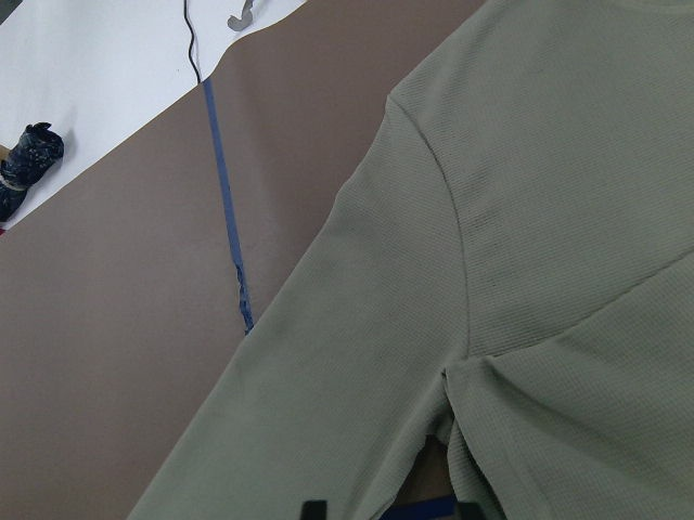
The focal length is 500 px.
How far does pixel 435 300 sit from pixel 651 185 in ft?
0.43

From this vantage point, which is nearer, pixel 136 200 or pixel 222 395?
pixel 222 395

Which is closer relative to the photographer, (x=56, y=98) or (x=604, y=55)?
(x=604, y=55)

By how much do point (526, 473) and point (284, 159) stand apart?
28.0 centimetres

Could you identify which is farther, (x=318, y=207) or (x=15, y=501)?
(x=15, y=501)

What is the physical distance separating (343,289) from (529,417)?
0.14 meters

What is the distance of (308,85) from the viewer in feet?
1.34

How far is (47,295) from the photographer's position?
541 mm

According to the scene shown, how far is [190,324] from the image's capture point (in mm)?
415

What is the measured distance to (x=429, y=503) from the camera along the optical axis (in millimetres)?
283

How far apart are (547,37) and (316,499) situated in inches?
12.75

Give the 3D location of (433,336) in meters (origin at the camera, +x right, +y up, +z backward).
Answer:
(0.051, -0.047, -0.302)

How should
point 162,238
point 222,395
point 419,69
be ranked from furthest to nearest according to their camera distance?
point 162,238 → point 222,395 → point 419,69

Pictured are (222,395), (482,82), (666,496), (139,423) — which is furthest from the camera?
(139,423)

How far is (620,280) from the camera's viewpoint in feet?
0.84

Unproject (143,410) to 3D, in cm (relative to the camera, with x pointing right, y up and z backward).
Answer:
(-17.2, -12.7, -42.0)

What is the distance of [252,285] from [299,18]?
234 mm

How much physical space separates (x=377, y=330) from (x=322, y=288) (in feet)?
0.18

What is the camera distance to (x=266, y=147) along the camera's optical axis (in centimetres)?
41.6

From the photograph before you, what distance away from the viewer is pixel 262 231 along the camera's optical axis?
0.40 metres

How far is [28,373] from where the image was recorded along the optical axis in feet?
1.72

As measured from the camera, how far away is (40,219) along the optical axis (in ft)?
1.93

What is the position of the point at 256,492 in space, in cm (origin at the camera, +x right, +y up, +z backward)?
(-6.3, -16.0, -34.2)
